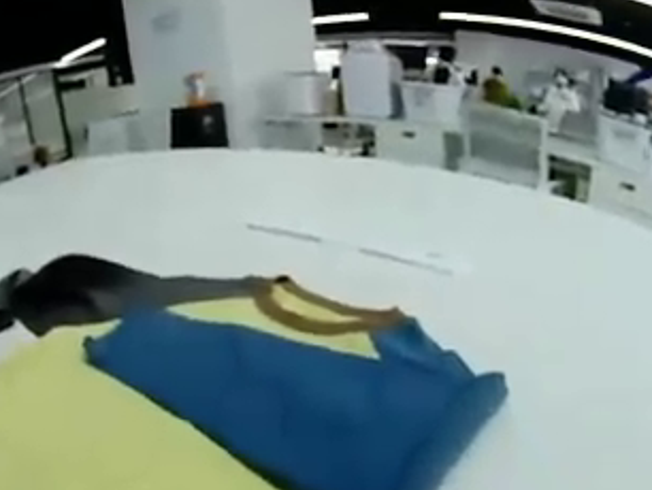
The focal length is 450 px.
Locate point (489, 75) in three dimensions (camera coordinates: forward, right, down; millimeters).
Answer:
(5649, 2273, -2424)

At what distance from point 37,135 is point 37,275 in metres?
5.767

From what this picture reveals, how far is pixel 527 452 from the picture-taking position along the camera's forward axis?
0.767 ft

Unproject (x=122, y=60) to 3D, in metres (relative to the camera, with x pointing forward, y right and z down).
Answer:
(3.272, -1.506, -1.634)

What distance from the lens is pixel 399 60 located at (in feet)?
8.587

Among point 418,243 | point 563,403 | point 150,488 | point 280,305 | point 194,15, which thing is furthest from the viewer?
point 194,15

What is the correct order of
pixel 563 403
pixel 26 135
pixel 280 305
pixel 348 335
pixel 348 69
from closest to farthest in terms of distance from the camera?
pixel 563 403, pixel 348 335, pixel 280 305, pixel 348 69, pixel 26 135

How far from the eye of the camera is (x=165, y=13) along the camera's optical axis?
9.571ft

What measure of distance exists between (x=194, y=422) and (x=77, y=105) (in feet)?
18.668

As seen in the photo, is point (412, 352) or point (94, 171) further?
point (94, 171)

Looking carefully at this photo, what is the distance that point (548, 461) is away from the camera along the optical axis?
0.227m

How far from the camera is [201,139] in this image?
2.820 meters

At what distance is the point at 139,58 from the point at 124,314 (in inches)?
133.99

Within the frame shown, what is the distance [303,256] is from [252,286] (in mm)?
100

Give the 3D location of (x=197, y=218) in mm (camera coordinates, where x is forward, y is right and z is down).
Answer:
(678, -193, -45)

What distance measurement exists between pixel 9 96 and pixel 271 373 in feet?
20.106

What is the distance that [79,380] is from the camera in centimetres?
28.3

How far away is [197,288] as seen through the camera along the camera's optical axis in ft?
1.390

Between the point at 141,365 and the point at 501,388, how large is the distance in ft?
0.829

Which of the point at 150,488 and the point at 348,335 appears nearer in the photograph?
the point at 150,488

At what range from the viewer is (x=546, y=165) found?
80.86 inches

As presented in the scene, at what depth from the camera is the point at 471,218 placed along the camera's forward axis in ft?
2.235

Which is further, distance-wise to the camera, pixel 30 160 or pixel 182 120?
pixel 30 160
